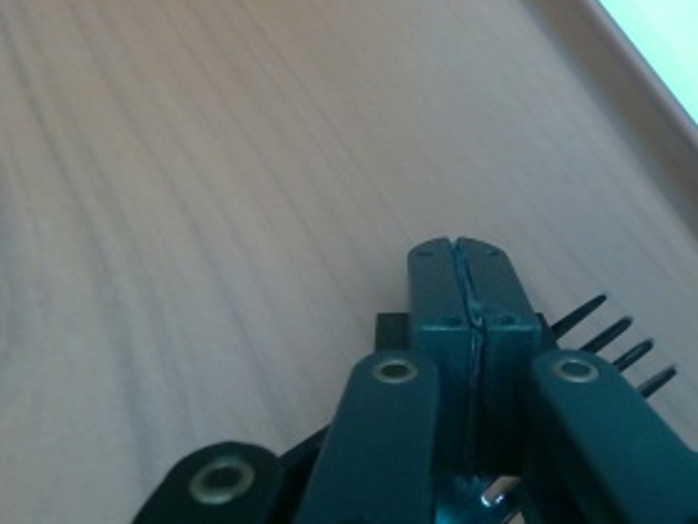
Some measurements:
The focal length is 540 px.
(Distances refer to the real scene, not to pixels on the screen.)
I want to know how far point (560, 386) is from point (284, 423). I get 6.3 centimeters.
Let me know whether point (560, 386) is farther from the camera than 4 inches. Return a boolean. false
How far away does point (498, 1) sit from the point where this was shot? Looks like 12.7 centimeters.
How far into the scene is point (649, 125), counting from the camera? 11.1 centimeters or so.
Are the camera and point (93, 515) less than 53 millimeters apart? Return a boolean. false
